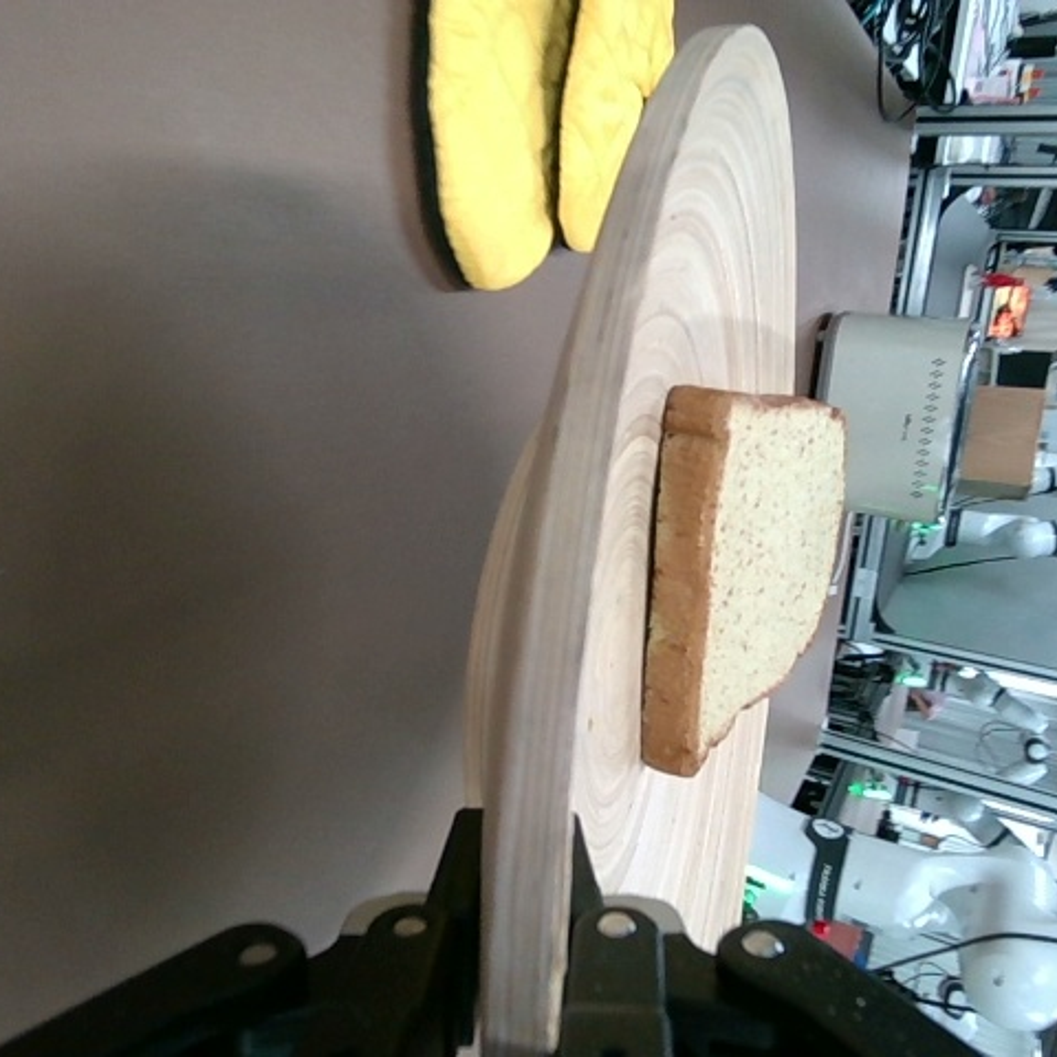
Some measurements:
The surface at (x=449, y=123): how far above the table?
0.016m
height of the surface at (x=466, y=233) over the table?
0.015m
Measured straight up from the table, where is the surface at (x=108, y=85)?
0.000m
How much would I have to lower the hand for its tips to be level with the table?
0.160m
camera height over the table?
0.228m
